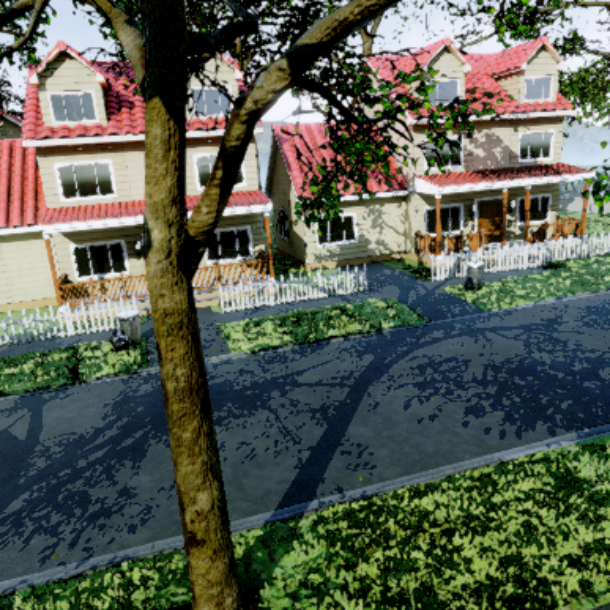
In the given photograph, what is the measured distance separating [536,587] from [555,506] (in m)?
1.70

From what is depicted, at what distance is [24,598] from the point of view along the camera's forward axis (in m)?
6.44

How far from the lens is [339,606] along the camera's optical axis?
232 inches

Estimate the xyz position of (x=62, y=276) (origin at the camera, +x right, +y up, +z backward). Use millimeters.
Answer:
(-9228, 1105, -19080)

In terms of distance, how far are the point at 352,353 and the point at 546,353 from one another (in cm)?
484

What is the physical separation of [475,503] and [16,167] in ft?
67.9

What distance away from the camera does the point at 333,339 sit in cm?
1486

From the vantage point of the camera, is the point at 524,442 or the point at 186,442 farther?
the point at 524,442

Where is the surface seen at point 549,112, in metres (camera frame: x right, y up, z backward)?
(11.28, 8.91, -23.18)

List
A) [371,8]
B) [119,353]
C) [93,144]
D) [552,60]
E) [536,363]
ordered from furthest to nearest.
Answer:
[552,60], [93,144], [119,353], [536,363], [371,8]

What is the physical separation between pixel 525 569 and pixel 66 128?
18807 millimetres

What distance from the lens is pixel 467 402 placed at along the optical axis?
10.5 metres

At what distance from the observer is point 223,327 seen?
16202mm

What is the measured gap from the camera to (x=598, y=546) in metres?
6.47

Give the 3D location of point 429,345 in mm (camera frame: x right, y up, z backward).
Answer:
(3381, -1093, -13757)

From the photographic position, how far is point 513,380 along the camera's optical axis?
11357 millimetres

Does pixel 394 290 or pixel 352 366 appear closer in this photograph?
pixel 352 366

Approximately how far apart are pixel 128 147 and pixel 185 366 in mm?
16581

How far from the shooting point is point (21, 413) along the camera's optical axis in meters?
11.5

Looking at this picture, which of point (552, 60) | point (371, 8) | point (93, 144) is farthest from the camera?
point (552, 60)

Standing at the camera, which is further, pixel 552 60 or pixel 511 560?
pixel 552 60

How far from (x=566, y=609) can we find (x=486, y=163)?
2112cm

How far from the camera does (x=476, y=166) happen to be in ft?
76.5
